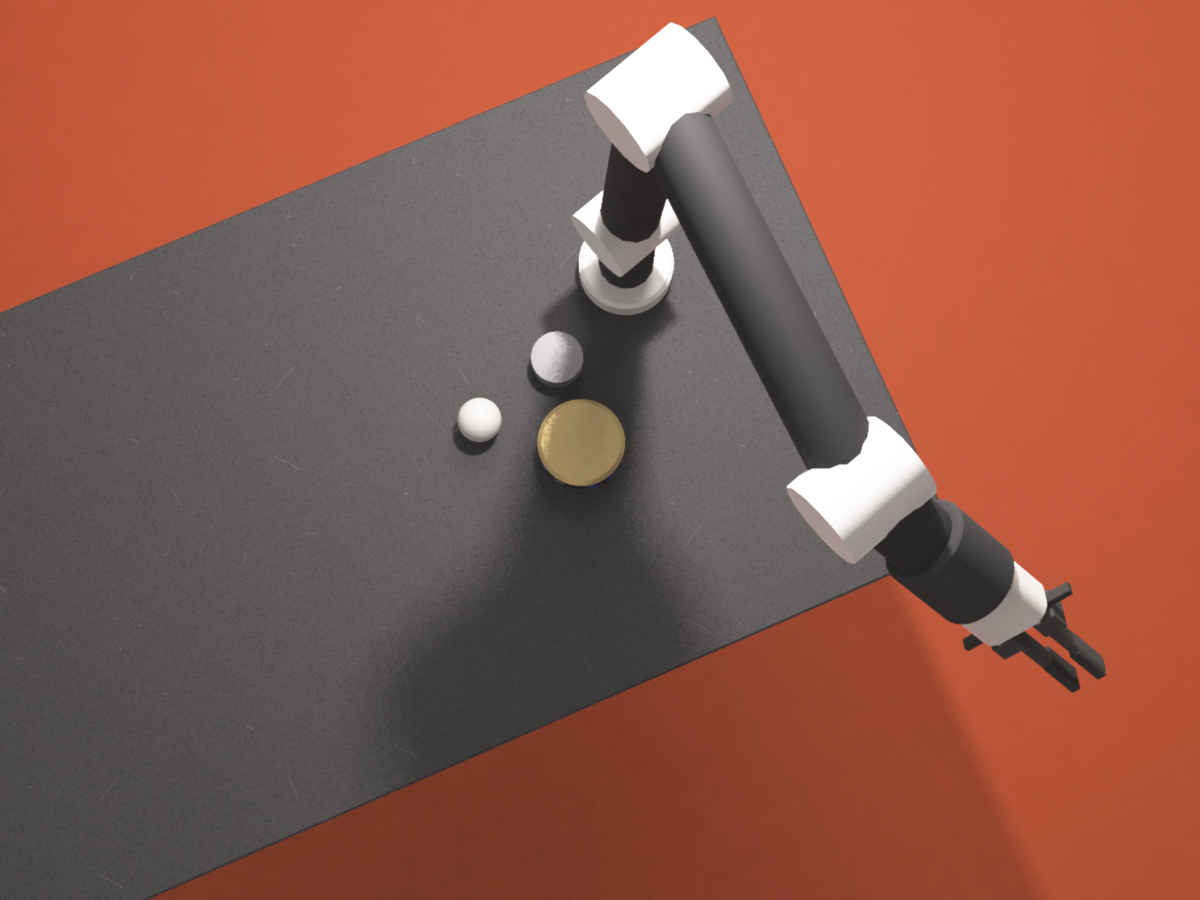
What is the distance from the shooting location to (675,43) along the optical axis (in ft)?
4.305

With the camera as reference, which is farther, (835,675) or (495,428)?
(835,675)

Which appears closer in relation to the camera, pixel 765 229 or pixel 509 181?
pixel 765 229

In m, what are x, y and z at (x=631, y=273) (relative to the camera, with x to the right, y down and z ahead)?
(0.030, -0.167, 1.806)

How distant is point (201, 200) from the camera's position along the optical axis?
276.1cm

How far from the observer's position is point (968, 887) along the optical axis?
2.620 metres

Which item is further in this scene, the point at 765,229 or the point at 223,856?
the point at 223,856

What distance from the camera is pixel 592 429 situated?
6.052 feet

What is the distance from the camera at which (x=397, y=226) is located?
1.910 metres

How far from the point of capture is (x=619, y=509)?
1.868 m

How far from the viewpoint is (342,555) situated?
186.1cm

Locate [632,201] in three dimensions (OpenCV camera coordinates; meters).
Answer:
(0.026, -0.200, 1.534)

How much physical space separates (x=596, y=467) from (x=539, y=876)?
971 mm

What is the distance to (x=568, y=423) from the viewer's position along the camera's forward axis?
184.5 centimetres

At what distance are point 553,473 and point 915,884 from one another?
42.55 inches

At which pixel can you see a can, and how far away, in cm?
(581, 444), 184.2 cm

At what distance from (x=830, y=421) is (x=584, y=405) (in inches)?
22.23

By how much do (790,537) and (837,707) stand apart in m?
0.850
